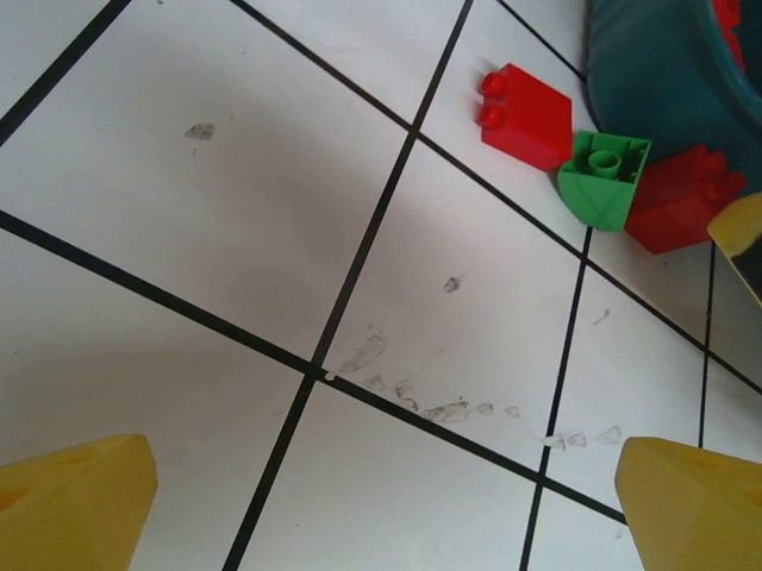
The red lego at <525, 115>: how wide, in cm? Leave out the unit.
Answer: 4.2
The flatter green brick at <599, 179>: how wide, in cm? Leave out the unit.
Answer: 3.2
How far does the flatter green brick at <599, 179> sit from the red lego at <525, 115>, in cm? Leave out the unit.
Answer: 4.1
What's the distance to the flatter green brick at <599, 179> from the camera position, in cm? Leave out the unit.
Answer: 19.7
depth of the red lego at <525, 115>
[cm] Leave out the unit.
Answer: 19.3
